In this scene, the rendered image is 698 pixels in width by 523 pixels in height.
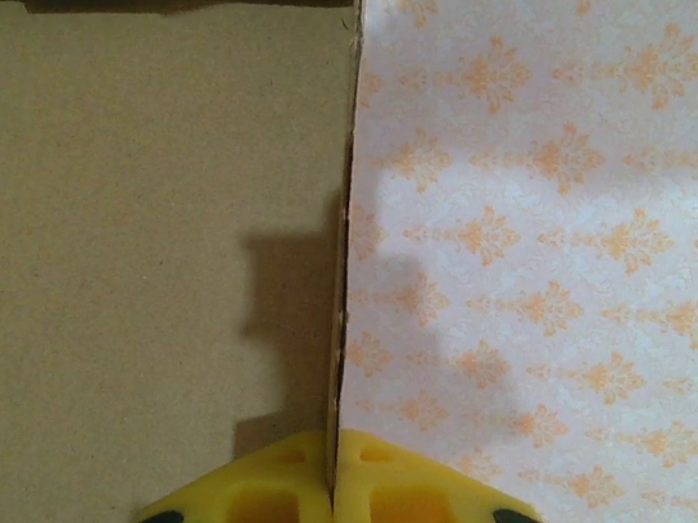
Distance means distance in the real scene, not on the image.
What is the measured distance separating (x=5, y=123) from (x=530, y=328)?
47.5cm

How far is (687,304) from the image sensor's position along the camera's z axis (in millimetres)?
448

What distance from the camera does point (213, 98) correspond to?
111mm

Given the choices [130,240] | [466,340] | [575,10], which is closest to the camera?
[130,240]

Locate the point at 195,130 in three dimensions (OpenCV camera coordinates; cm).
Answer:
(-3.4, -2.9, 11.1)

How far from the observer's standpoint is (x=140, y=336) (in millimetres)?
113

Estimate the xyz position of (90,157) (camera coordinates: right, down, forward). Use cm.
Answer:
(-5.9, -2.4, 11.3)

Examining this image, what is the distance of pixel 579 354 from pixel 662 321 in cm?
7.8

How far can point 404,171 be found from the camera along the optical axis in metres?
0.47

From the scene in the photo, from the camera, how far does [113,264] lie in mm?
113

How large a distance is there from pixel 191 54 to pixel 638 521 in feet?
2.13

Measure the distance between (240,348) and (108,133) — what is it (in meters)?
0.06

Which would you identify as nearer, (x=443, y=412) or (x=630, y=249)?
(x=630, y=249)

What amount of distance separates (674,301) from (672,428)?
140 mm

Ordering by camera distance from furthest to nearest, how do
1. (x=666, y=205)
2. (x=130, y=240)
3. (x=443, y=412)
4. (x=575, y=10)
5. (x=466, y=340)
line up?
(x=443, y=412), (x=466, y=340), (x=666, y=205), (x=575, y=10), (x=130, y=240)

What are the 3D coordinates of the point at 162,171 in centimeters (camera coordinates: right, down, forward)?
(-4.2, -2.0, 11.2)

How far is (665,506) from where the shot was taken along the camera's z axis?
20.97 inches

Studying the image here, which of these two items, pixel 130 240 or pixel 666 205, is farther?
pixel 666 205

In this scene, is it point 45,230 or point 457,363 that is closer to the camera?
point 45,230

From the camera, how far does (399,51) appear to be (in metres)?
0.43

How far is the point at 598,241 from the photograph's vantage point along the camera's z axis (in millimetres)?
449

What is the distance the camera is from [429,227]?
19.16 inches

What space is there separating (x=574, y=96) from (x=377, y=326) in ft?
0.94
